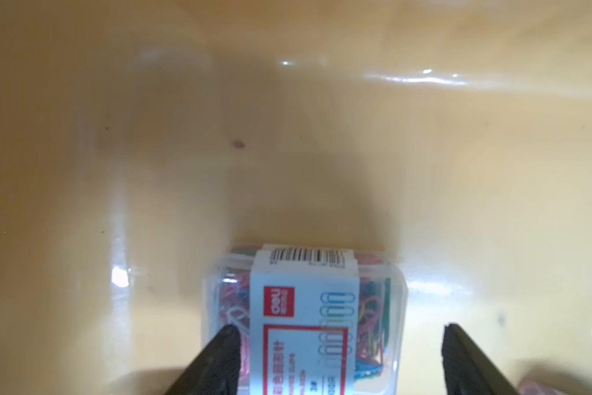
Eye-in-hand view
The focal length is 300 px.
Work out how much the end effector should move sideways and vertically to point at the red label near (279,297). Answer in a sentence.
Move the gripper 20 millimetres to the left and 8 millimetres up.

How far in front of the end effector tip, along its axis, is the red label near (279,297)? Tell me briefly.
7 millimetres along the approach axis.

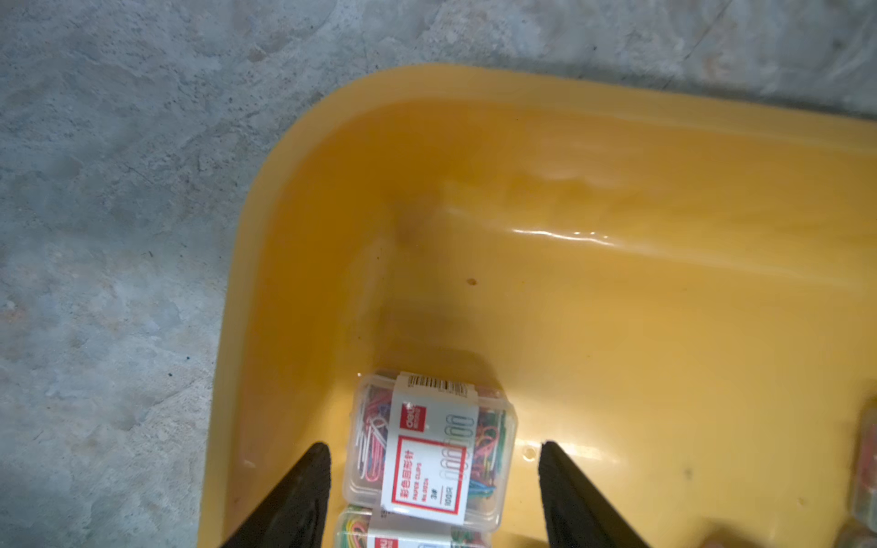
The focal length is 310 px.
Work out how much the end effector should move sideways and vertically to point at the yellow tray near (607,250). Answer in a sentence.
Move the gripper 80 millimetres to the right and 36 millimetres up.

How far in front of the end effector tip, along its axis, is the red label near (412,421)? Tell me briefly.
24 millimetres along the approach axis.

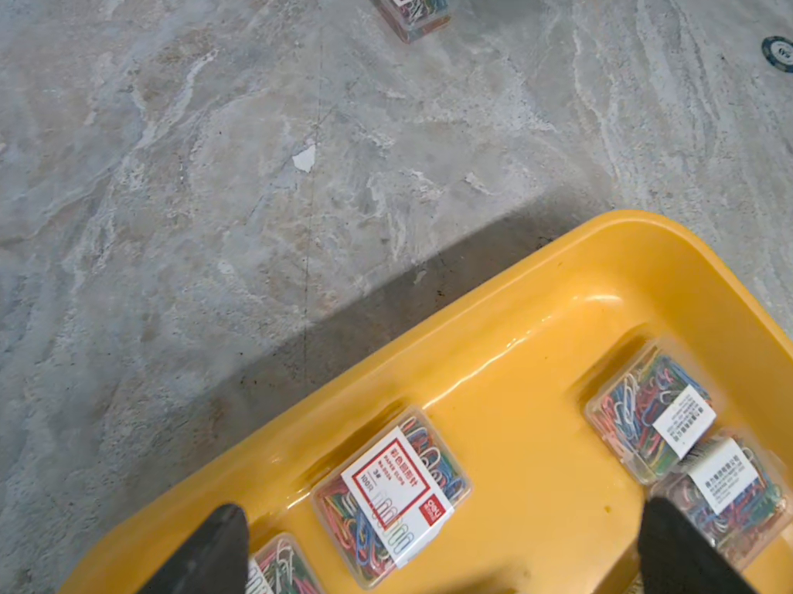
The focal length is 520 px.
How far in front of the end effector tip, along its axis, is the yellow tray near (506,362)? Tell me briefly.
175 millimetres along the approach axis.

